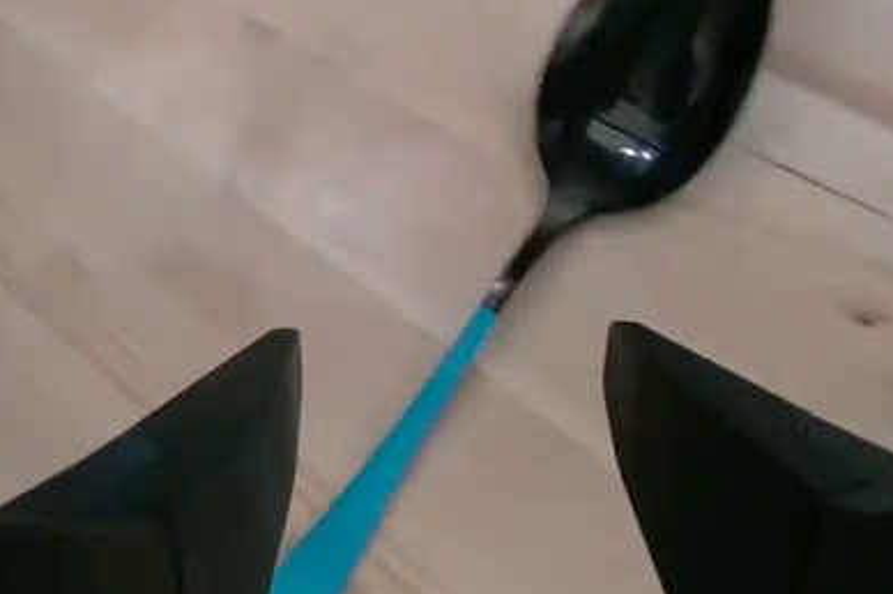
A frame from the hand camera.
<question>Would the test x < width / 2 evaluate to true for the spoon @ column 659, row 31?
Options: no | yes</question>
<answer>no</answer>
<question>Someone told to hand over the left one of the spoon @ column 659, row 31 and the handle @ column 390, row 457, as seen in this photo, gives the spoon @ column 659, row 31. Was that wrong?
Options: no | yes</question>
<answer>yes</answer>
